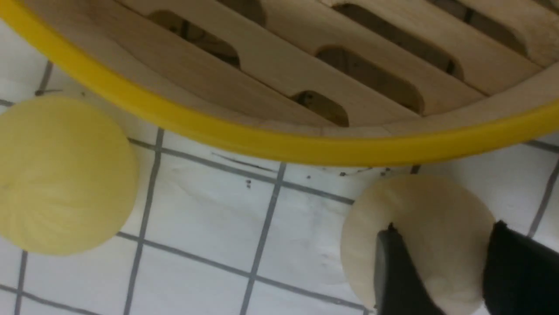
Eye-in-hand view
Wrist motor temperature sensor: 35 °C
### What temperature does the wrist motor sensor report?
35 °C

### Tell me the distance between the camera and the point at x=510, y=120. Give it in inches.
3.2 in

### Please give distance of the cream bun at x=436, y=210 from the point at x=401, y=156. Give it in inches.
1.7 in

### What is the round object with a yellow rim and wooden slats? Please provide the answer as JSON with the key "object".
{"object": "steamer basket"}

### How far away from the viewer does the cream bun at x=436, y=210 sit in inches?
4.7 in

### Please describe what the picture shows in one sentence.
The picture shows part of a yellow-rimmed, slatted steamer basket above two round, bun-like items on a white surface with dark grid lines, with dark gripper fingers at the lower right.

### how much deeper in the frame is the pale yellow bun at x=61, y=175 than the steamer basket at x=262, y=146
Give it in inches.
1.4 in

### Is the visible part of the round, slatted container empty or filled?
Empty

